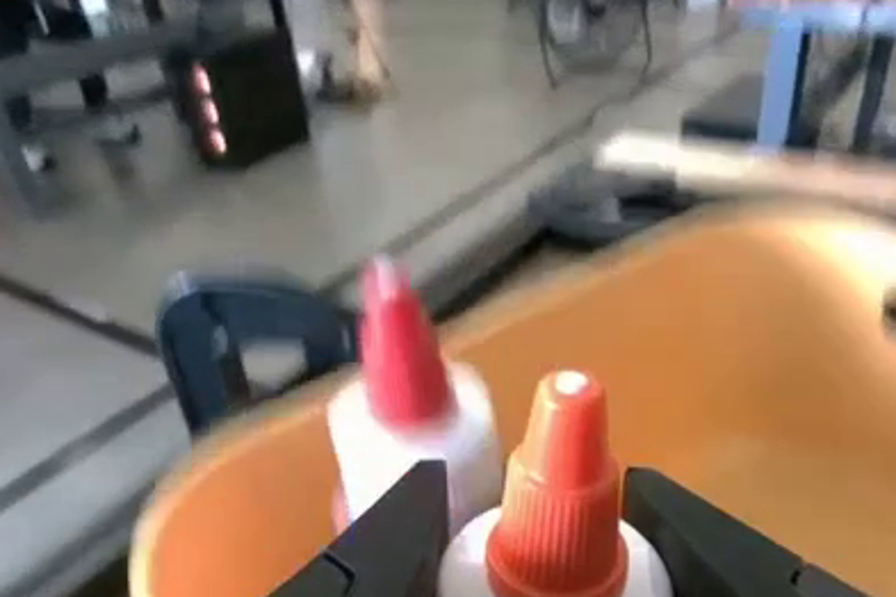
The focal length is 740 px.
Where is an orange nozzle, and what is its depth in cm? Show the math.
Pixel: (557, 545)
Endpoints: (504, 497), (618, 497)
Size in pixels = 618 - 504 = 114 px
Physical size ≈ 1.1 cm
Depth = focal length × physical size / size in pixels = 740 × 1.1 / 114 = 7.1 cm
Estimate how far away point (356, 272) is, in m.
2.25
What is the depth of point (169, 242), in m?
2.52
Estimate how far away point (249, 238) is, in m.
2.50
